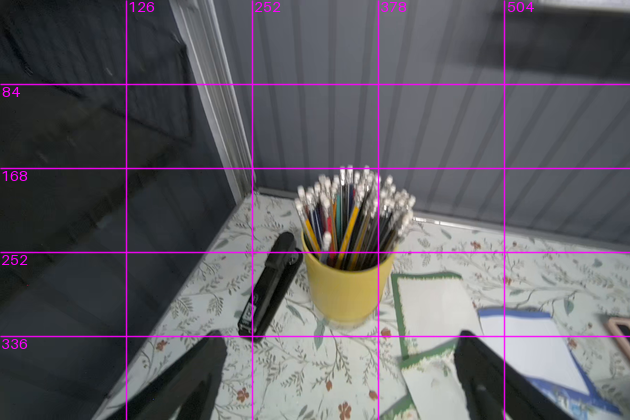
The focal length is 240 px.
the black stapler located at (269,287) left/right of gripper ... Left.
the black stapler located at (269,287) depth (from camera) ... 0.347 m.
